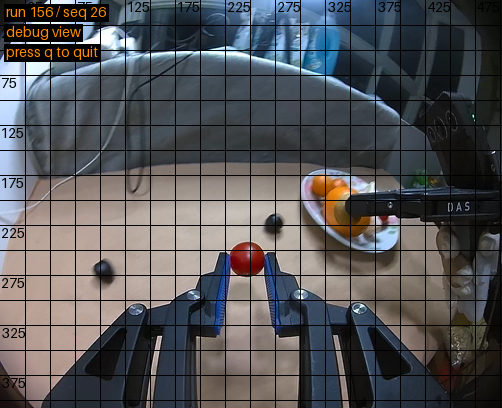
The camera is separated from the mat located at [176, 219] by 0.22m.
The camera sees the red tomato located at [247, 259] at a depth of 0.12m.
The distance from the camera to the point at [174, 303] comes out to 0.07m.
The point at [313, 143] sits 0.36m from the camera.
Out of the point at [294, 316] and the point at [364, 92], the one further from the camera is the point at [364, 92].
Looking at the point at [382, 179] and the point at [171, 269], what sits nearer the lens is the point at [171, 269].
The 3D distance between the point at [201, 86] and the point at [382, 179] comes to 0.47m.
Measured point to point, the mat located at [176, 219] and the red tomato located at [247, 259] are 0.14m apart.
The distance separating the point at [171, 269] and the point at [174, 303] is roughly 0.12m.
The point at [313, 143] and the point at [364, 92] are 1.28m apart.
